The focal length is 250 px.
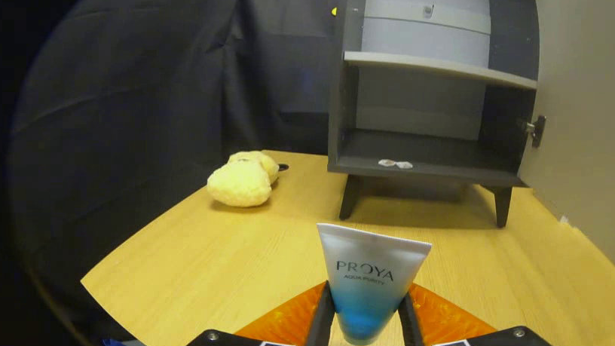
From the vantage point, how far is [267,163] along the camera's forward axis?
1.705ft

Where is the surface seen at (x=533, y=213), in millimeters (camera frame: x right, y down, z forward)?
(483, 103, 365)

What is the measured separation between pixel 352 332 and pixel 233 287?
0.212 meters

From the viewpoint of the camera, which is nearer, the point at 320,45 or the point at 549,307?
the point at 549,307

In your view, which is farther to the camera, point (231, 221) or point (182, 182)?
point (182, 182)

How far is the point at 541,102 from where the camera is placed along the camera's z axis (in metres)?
0.240

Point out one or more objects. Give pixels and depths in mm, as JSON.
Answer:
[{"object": "light wood table", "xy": [198, 268], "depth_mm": 311}]

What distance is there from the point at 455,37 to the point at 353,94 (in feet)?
1.111

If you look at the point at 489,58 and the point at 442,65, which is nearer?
the point at 442,65

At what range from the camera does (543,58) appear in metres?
0.214

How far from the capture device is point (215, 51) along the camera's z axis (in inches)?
33.03

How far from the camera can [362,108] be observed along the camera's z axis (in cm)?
58.7

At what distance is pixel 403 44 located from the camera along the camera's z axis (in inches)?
20.21

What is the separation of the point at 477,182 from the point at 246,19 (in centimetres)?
107.0

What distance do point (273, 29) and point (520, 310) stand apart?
3.783 feet

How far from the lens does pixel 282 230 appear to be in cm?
40.1

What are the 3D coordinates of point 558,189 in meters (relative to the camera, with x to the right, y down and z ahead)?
(0.327, 0.023, 0.200)

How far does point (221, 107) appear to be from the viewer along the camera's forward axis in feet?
3.084
